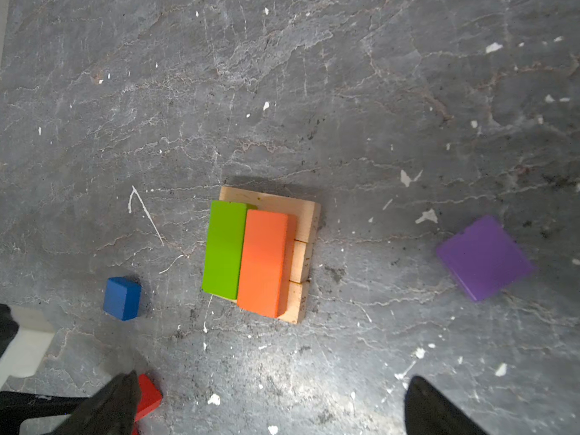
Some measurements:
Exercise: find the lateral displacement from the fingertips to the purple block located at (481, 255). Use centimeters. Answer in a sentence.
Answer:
The arm's lateral step to align the jaws with the purple block located at (481, 255) is 10.4 cm to the right.
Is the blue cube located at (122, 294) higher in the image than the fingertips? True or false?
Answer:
True.
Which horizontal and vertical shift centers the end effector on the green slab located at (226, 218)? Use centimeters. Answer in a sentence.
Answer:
In the plane perpendicular to the gripper's axis, the tool must move to align with the green slab located at (226, 218) by 2.7 cm to the left and 0.5 cm up.
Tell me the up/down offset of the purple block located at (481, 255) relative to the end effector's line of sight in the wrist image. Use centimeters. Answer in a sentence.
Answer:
In the end effector's frame, the purple block located at (481, 255)'s up/down displacement from the approach line is 1.3 cm up.
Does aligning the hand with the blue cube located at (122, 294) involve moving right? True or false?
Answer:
false
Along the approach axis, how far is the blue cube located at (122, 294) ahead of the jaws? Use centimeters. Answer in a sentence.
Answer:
In the gripper's forward direction, the gap from the tips to the blue cube located at (122, 294) measures 14.3 cm.
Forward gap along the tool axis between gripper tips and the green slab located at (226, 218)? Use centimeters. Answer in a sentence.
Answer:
Projected onto the approach axis, the distance from the fingertips to the green slab located at (226, 218) comes to 11.2 cm.
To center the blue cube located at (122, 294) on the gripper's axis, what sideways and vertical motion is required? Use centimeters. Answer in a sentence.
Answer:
The in-plane displacement from the gripper axis to the blue cube located at (122, 294) amounts to 13.0 cm to the left and 8.0 cm down.
